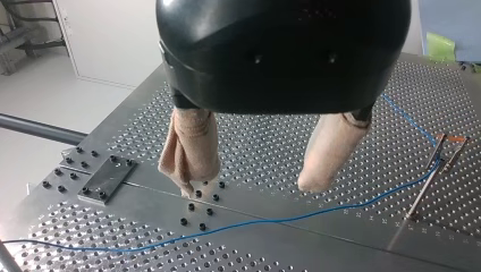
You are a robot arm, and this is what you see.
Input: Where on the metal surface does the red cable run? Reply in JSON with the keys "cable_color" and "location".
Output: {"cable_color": "blue, not red", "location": "across the front part of the surface, from the left edge to the right side"}
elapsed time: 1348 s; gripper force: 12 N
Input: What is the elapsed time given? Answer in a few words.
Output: 1348 s
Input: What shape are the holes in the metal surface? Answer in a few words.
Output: Small and round
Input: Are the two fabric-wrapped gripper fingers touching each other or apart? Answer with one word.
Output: Apart
Input: Need the flat rectangular plate @ 104,179's length. A rough figure will do. Answer in a sentence.
Output: I make the flat rectangular plate @ 104,179 about 4 inches.
